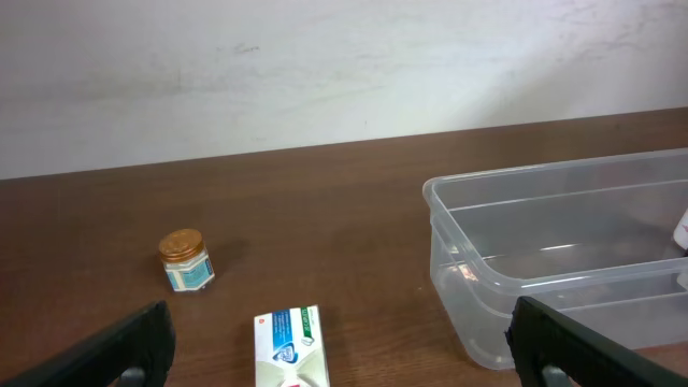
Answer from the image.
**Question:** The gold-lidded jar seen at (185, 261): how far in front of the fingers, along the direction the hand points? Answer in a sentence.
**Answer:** Looking down the gripper's axis, the fingertips are behind the gold-lidded jar seen at (185, 261) by 181 mm.

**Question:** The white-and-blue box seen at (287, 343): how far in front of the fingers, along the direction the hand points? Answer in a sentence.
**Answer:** Looking down the gripper's axis, the fingertips are behind the white-and-blue box seen at (287, 343) by 106 mm.

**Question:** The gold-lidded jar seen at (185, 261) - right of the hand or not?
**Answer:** no

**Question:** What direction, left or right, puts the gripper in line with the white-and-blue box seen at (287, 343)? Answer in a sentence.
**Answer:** Aligning the TCP with the white-and-blue box seen at (287, 343) requires a shift to the left.

